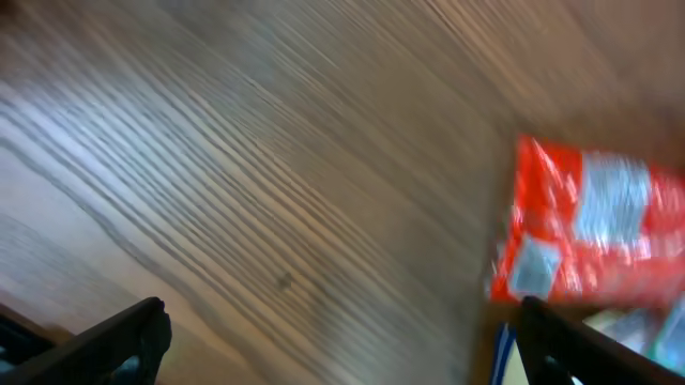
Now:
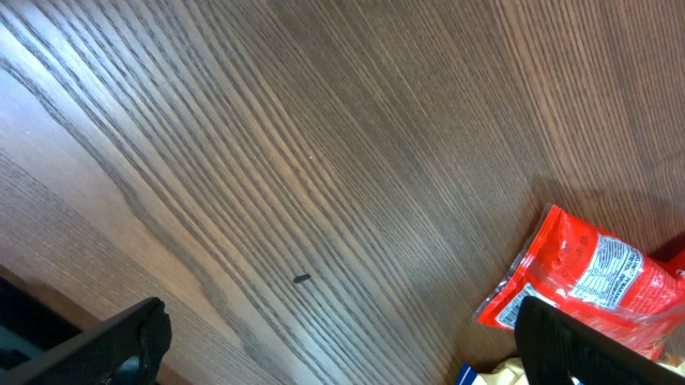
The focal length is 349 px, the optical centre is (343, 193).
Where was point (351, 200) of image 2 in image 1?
[305, 185]
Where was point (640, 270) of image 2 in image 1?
[649, 186]
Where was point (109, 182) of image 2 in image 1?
[86, 216]
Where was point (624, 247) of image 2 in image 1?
[620, 164]
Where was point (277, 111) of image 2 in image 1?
[208, 113]
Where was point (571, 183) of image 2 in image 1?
[538, 112]
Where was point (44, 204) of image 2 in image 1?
[39, 250]
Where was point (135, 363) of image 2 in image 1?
on the gripper
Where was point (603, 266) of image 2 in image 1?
[597, 192]
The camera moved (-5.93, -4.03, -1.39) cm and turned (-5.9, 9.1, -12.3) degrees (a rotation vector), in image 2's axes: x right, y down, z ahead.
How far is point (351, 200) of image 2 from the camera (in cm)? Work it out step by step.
Same point in image 1: (305, 185)
Lens distortion: small
Without the rotation = (305, 185) rotated by (5.9, -9.1, 12.3) degrees = (254, 134)
Parallax in x = 254 − 351 = -97 px
Pixels from centre = 254 − 343 = -89 px
Depth = (focal length × move right − pixels from centre × move ahead) ÷ parallax = (349 × (-5.93) − (-89) × (-1.39)) ÷ (-97) = (-2069.57 − 123.71) ÷ (-97) = -2193.28 ÷ (-97) = 22.6 cm
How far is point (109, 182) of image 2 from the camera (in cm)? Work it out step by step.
Same point in image 1: (86, 216)
Lens distortion: small
Without the rotation = (86, 216) rotated by (5.9, -9.1, 12.3) degrees = (-8, 110)
Parallax in x = -8 − 109 = -117 px
Pixels from centre = -8 − 343 = -351 px
Depth = (focal length × move right − pixels from centre × move ahead) ÷ parallax = (349 × (-5.93) − (-351) × (-1.39)) ÷ (-117) = (-2069.57 − 487.89) ÷ (-117) = -2557.46 ÷ (-117) = 21.9 cm
